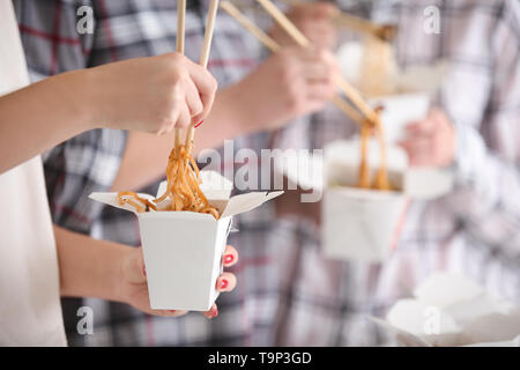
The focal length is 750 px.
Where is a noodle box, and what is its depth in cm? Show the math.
Location: (187, 243)
Edge pixels: (150, 303), (227, 180)
Apparent size = sqrt((227 - 150)**2 + (303 - 180)**2) = 145 px
Real size ~ 13.3 cm
Depth = focal length * real size / apparent size = 750 * 13.3 / 145 = 68.8 cm
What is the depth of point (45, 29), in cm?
89.1
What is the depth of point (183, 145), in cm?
71.3
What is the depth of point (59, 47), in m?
0.888
